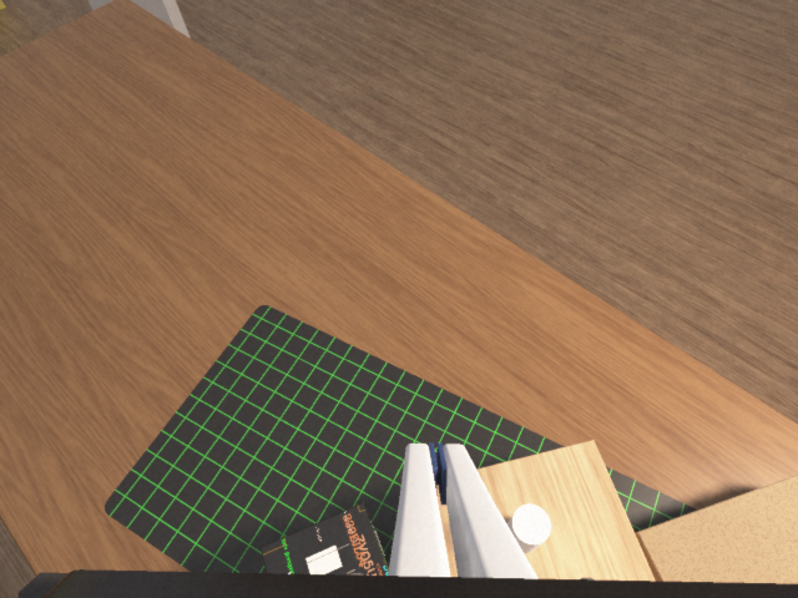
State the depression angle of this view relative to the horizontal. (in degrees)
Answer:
58°
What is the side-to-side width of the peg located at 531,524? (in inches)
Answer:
0.9 inches
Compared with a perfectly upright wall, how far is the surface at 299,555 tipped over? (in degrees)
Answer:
90°
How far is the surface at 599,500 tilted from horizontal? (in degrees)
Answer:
0°
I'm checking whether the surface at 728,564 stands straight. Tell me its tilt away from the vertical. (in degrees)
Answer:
90°
